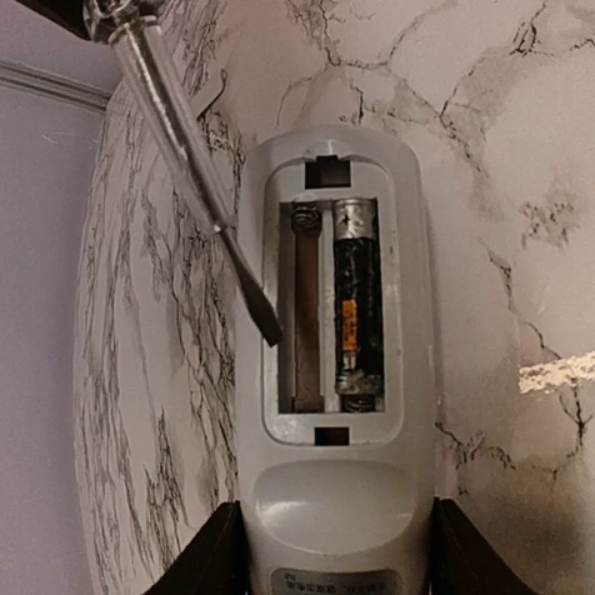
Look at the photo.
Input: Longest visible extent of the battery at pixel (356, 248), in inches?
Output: about 1.8 in
